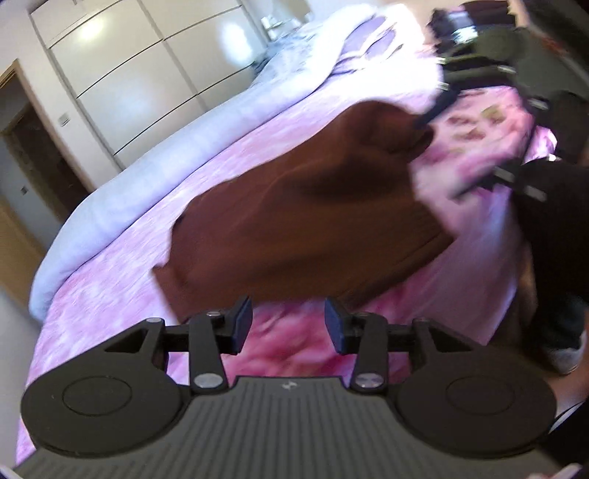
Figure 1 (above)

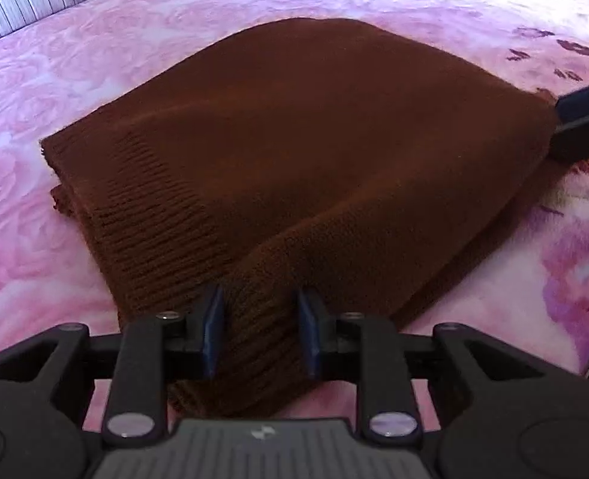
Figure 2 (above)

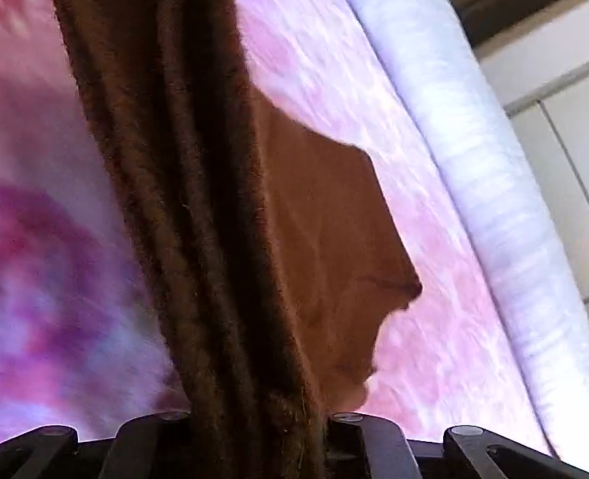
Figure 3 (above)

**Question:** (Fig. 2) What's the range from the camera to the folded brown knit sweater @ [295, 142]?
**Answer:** Depth: 19.7 cm.

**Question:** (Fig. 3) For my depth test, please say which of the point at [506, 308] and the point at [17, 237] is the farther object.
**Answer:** The farther one is the point at [506, 308].

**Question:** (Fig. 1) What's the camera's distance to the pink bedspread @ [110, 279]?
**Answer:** I'd say 53.8 cm.

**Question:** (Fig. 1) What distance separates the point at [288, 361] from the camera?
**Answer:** Somewhere near 19.4 cm.

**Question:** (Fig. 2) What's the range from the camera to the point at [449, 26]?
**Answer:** It's 38.1 cm away.

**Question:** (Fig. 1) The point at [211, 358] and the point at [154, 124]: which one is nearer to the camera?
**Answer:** I'd say the point at [211, 358].

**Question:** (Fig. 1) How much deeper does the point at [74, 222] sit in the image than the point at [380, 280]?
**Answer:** About 57.4 cm further away.

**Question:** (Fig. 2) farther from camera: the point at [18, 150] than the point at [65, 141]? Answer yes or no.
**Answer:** Yes.

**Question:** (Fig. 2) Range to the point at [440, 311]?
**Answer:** About 17.9 cm.

